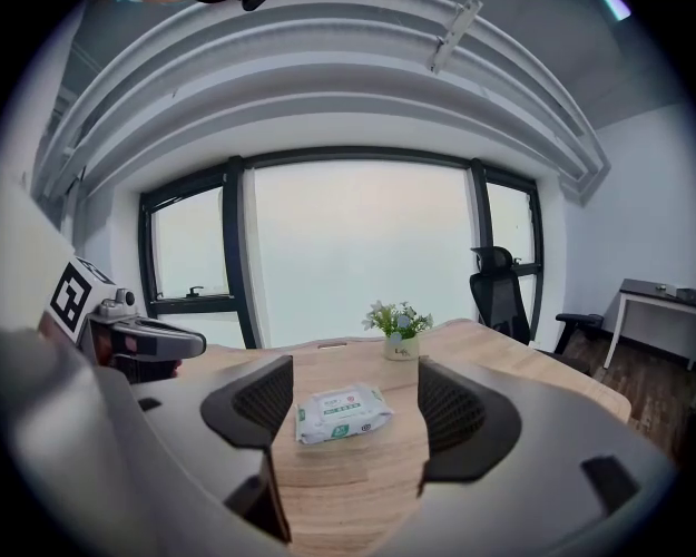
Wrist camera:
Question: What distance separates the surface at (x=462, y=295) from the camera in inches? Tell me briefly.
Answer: Its depth is about 44.8 inches.

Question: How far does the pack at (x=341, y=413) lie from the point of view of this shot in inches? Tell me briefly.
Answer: Its depth is about 11.6 inches.

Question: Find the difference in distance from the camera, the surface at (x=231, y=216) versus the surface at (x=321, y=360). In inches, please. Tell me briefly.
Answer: About 10.1 inches.

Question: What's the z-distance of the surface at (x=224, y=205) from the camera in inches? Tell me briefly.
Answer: 32.0 inches or so.

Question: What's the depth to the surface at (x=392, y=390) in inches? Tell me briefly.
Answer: Around 15.4 inches.

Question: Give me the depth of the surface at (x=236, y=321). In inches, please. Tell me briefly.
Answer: 36.5 inches from the camera.

